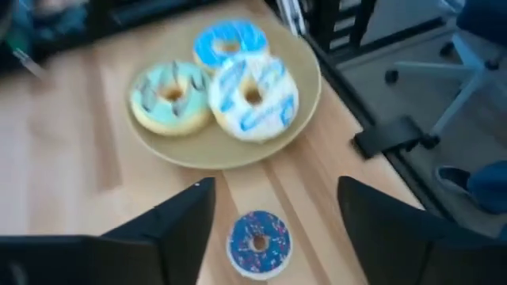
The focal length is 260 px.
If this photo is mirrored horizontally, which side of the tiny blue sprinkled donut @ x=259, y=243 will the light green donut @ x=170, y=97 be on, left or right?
right

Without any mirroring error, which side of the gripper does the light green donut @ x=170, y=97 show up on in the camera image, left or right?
left

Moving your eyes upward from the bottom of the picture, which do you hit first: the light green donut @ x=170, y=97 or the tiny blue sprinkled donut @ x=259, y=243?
the tiny blue sprinkled donut

